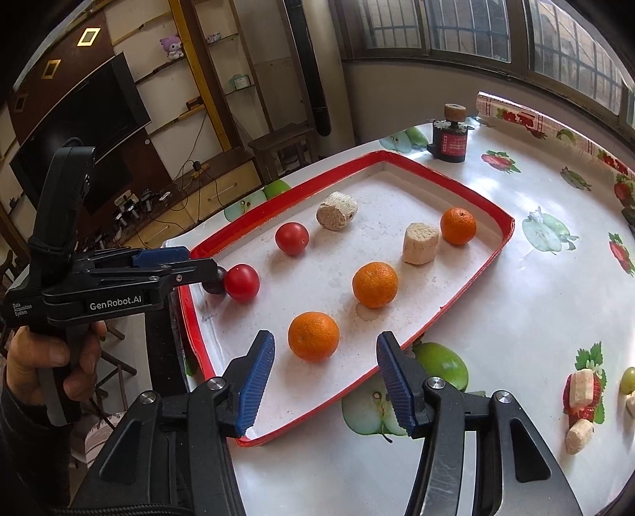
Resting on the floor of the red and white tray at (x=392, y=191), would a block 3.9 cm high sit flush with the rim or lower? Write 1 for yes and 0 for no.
0

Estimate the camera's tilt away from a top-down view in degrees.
About 43 deg.

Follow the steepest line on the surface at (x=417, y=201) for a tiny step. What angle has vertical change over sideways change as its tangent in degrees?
About 0 deg.

